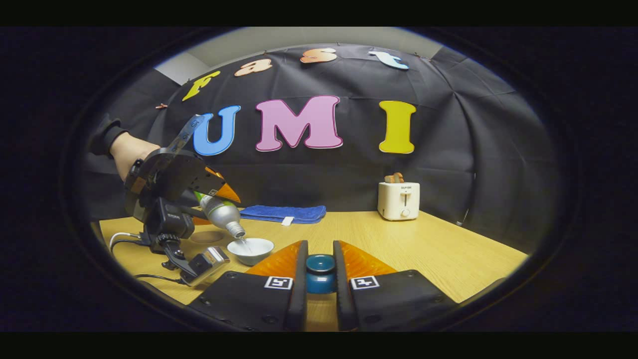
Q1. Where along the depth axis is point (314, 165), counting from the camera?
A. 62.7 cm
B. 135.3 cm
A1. A

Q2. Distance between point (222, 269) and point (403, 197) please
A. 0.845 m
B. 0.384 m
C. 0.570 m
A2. C

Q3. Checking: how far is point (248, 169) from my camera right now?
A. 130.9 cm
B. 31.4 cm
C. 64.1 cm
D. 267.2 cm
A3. C

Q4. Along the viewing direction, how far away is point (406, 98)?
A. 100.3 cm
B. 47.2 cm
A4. B

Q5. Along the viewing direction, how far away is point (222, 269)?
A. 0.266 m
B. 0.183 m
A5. B

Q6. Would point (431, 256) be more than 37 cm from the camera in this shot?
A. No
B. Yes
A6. A

